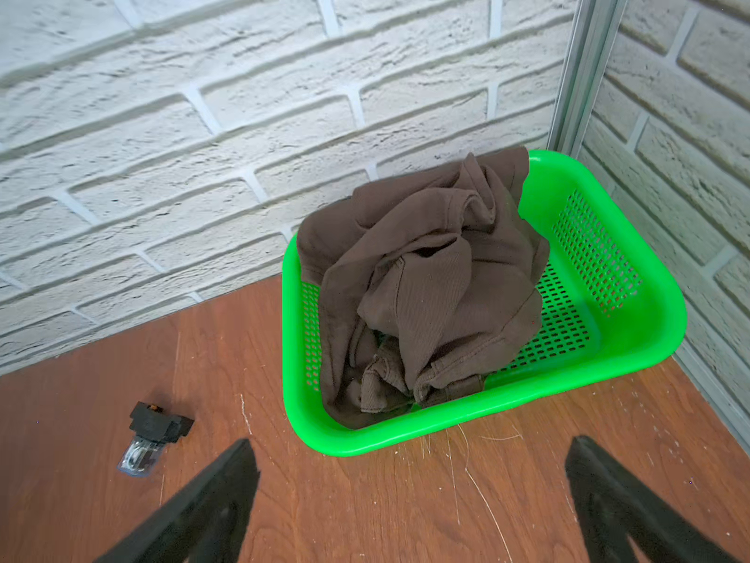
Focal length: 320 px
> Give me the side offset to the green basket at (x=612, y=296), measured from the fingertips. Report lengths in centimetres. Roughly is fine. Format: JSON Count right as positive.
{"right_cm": 21}
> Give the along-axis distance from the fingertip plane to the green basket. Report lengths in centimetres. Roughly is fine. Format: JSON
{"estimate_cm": 24}
